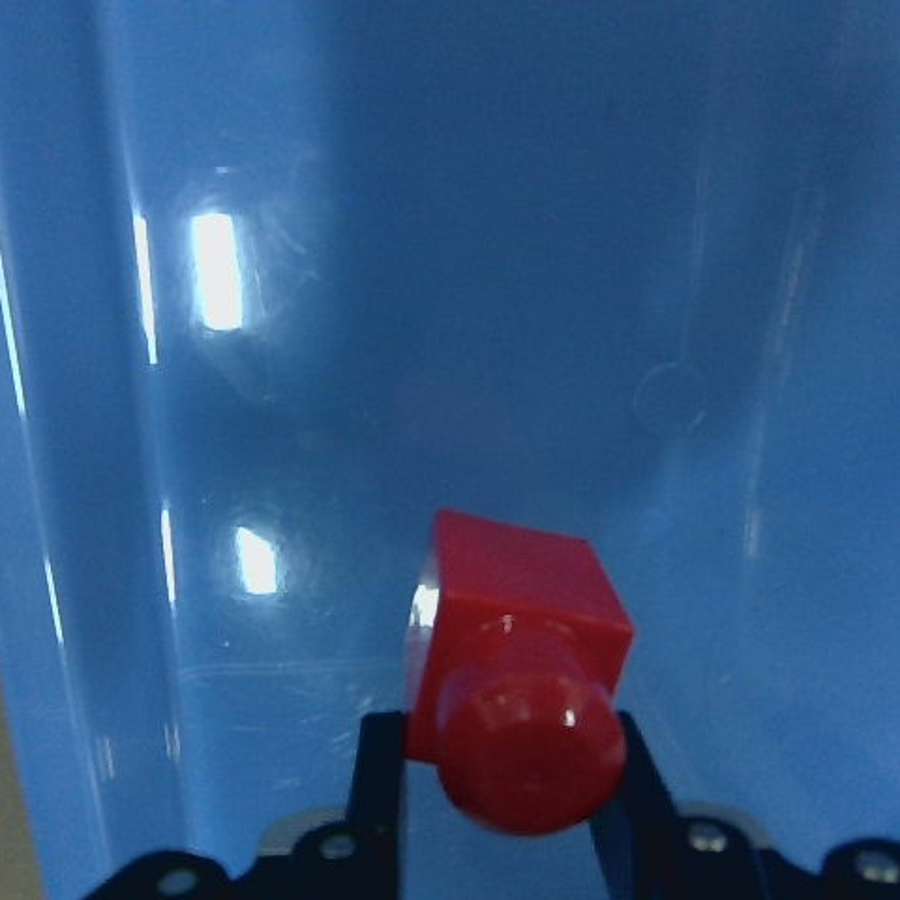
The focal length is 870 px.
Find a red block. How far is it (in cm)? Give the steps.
Pixel: (522, 629)
Edge pixels: (408, 667), (618, 680)
Apparent span = sqrt((618 - 408)^2 + (680 - 667)^2) = 210 px
Actual span ≈ 3.6 cm
Depth = focal length * actual span / apparent span = 870 * 3.6 / 210 = 14.9 cm
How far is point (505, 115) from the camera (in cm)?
15.9
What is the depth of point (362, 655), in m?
0.199
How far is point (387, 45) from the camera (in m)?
0.152
